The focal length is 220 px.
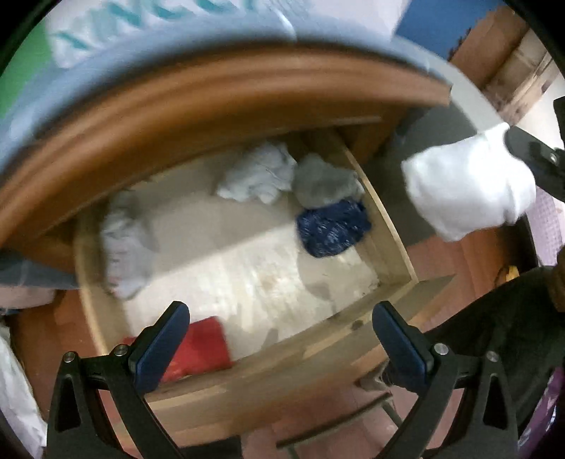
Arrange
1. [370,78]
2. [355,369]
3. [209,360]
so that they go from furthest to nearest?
[209,360], [355,369], [370,78]

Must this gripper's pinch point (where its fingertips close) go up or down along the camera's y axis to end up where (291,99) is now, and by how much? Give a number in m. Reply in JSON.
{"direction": "up", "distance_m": 0.096}

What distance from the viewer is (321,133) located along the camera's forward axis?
0.27 meters

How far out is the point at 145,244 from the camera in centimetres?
23.5

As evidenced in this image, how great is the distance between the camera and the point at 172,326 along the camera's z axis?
0.08 m

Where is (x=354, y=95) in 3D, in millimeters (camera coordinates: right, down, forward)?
(38, -75, 90)

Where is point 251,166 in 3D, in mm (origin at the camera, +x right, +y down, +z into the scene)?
(-36, -89, 252)

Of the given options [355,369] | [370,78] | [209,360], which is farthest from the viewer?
[209,360]

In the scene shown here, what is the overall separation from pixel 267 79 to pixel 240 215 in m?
0.21

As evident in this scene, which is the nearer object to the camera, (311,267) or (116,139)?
(116,139)

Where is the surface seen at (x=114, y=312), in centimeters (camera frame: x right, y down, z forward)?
(-20.3, 8.8, 19.6)

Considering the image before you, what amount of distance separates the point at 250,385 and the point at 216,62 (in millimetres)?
220

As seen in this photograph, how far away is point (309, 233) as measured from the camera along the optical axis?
264 mm

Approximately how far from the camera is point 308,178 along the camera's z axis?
266 millimetres

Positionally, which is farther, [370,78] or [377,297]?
[377,297]

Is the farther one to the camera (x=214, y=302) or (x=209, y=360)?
(x=214, y=302)

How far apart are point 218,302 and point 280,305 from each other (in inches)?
2.91

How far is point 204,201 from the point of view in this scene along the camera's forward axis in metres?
0.27

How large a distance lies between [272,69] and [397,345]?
0.12 metres

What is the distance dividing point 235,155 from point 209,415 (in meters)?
0.32

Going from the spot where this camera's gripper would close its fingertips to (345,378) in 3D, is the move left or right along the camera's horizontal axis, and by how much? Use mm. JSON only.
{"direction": "right", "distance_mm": 51}

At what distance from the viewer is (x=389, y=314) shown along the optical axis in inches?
3.41

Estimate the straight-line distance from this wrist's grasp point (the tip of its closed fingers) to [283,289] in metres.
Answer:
0.13

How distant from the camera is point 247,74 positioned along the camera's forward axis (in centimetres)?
6.5

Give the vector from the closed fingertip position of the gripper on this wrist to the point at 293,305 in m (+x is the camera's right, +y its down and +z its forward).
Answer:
(0.016, 0.045, 0.125)

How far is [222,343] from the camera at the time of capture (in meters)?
0.20

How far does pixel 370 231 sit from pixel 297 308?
13.3 centimetres
